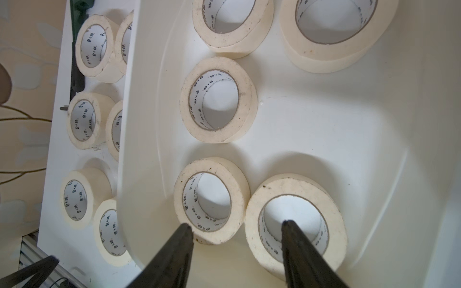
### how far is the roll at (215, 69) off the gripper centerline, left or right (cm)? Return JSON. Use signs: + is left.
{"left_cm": 2.7}

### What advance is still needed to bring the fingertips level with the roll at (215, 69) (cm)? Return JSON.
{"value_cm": 18.3}

